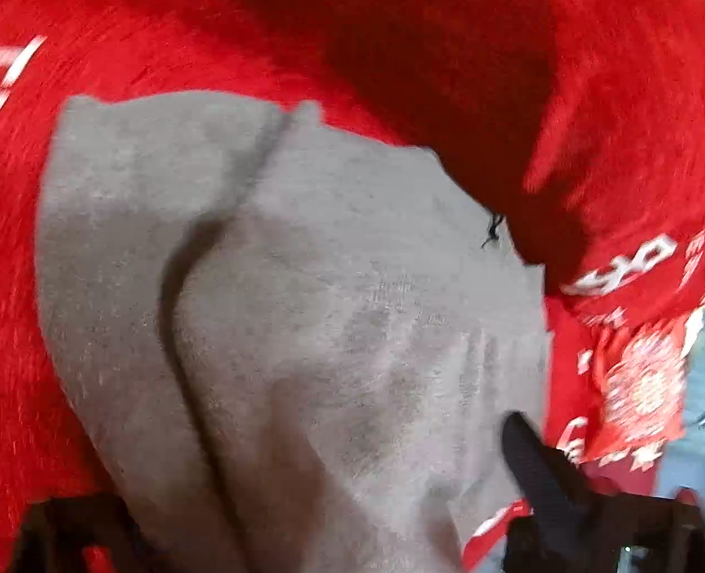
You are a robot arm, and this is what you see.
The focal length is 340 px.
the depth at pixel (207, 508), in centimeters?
It's roughly 9.1 cm from the lens.

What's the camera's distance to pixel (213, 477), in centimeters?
Somewhere near 9.7 cm.

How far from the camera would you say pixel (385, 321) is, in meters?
The camera is 0.166 m from pixel (385, 321).

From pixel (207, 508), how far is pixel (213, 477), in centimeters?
Close to 1.2 cm.

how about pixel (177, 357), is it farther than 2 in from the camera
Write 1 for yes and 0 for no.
1

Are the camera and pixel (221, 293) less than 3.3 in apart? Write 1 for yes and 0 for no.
0

